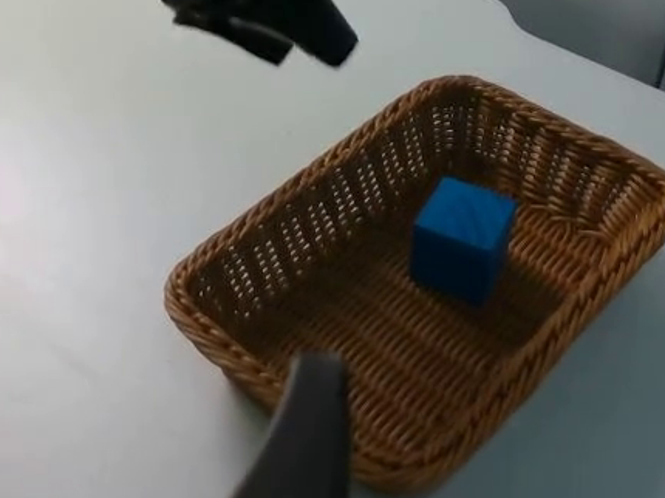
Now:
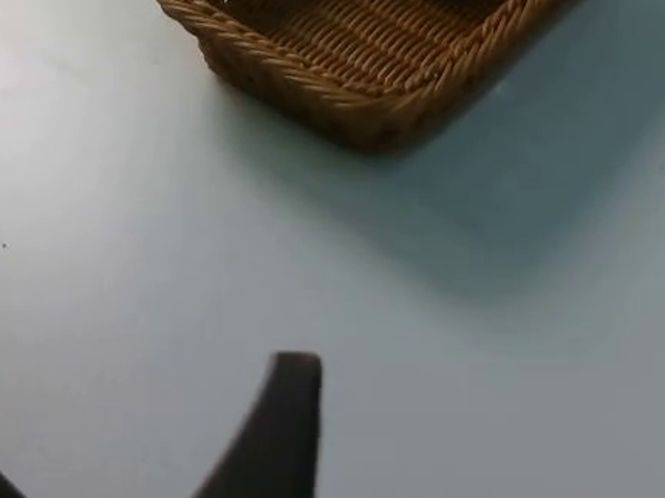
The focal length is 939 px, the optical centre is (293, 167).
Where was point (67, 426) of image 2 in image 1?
out of view
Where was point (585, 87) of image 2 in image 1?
[606, 420]
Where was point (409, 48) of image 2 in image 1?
[426, 363]
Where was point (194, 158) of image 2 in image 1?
[203, 489]
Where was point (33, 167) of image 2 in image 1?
[37, 493]
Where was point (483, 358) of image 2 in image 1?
out of view
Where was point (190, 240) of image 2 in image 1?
out of view
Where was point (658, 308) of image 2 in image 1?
out of view
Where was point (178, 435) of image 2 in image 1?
out of view
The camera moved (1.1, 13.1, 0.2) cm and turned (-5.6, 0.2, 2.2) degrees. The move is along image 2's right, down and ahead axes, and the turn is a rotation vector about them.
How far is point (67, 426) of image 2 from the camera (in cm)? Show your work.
In image 1: out of view, so can't triangulate
Depth by eye ≈ 42.3 cm
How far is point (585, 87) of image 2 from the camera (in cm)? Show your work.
In image 1: (606, 420)
Lens distortion: small
Corrected for the turn = (606, 420) rotated by (5.6, -0.2, -2.2) degrees = (604, 312)
Disparity in y = 312 - 87 = 225 px
Pixels from centre = 312 - 167 = 145 px
Depth = (focal length × move down - pixels from centre × move ahead) / disparity = (939 × 13.1 - 145 × 0.2) / 225 = (12300.9 - 29) / 225 = 12271.9 / 225 = 54.5 cm
